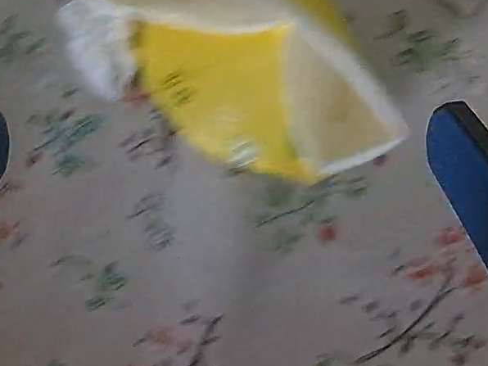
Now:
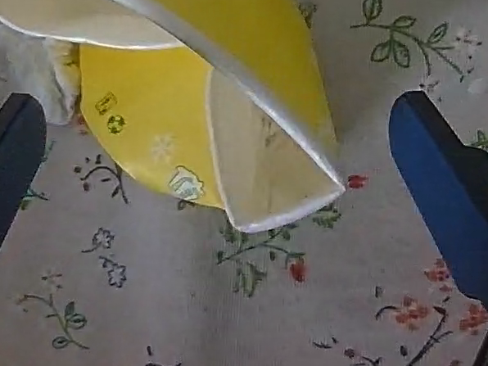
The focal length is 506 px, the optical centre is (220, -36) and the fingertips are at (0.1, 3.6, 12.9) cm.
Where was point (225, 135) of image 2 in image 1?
[295, 111]
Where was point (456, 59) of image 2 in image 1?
[463, 68]
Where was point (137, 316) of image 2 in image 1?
[177, 275]
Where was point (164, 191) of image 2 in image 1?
[220, 158]
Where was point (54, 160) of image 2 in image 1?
[103, 132]
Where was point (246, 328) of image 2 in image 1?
[280, 285]
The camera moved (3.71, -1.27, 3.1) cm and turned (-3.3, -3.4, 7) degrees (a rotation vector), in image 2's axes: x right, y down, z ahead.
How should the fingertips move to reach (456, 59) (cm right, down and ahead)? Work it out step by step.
Match in image 1: (463, 68)
Lens distortion: too large to triangulate
Estimated depth: about 15.3 cm
Right of the camera: about 7.8 cm
Down from the camera: about 3.2 cm
From the fingertips = (right, down, depth) - fingertips = (7.8, 3.2, 15.3) - (0.1, 3.6, 12.9) = (7.7, -0.4, 2.4) cm
Is that point where the fingertips would close? no
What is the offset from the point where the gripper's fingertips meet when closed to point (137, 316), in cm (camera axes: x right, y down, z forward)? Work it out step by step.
Match in image 1: (177, 275)
Lens distortion: too large to triangulate
Estimated depth: about 14.4 cm
Right of the camera: about -2.9 cm
Down from the camera: about 12.3 cm
From the fingertips = (right, down, depth) - fingertips = (-2.9, 12.3, 14.4) - (0.1, 3.6, 12.9) = (-3.0, 8.7, 1.5) cm
Is that point where the fingertips would close? no
